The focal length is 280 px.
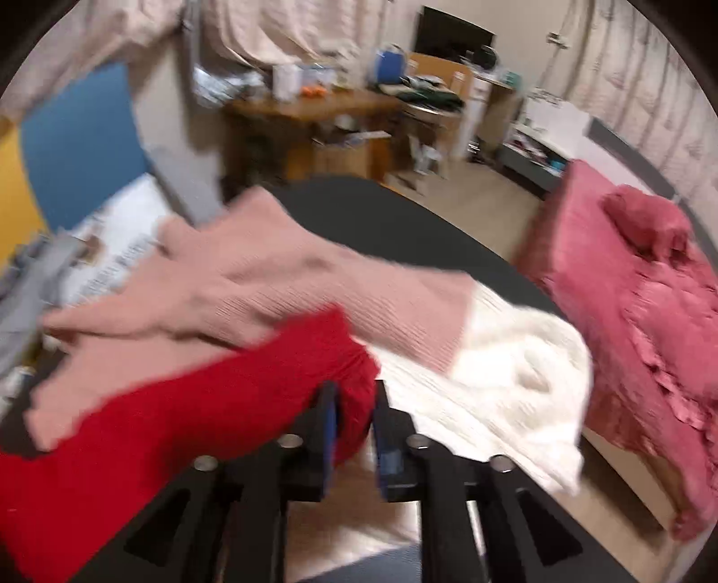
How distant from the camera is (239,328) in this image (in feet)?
0.576

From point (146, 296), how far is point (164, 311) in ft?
0.133

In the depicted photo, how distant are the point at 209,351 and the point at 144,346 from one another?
2.89 inches

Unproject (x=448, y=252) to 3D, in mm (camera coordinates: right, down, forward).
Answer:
(113, -71, 314)

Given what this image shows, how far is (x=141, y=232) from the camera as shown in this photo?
45.4 centimetres

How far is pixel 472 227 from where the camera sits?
1.057m

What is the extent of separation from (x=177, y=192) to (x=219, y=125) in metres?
0.644

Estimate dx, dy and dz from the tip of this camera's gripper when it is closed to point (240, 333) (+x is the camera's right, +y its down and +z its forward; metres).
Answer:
(-0.078, -0.021, 0.046)

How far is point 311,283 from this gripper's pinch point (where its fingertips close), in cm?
8.4

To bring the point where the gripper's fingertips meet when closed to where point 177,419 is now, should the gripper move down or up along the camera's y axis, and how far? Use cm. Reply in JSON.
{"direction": "down", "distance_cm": 2.7}

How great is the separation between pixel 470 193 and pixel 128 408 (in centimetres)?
147.2

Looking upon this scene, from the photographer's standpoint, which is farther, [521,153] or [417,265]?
[521,153]

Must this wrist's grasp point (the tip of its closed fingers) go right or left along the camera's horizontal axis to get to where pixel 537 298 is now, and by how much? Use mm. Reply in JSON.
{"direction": "right", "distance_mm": 217}

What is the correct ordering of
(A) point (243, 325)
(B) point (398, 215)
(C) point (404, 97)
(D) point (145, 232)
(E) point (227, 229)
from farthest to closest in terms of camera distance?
(C) point (404, 97) > (D) point (145, 232) > (B) point (398, 215) > (E) point (227, 229) > (A) point (243, 325)

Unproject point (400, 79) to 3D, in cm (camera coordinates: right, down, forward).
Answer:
(22.0, -111.2, 95.9)

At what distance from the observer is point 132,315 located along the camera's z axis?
0.189 metres

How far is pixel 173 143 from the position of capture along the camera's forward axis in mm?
720

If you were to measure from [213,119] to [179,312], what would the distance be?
1.019 meters

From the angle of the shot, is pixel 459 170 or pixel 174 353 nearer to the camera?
pixel 174 353

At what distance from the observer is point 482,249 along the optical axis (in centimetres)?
32.2

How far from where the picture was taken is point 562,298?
1.276 feet

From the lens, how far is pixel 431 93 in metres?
0.899

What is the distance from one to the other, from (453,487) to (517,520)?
1.9cm

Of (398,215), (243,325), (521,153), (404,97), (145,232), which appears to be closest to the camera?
(243,325)

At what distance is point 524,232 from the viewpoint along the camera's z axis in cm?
106.8

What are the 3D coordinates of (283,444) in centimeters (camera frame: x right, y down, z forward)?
(-2.0, 3.8, 7.0)

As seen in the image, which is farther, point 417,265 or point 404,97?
point 404,97
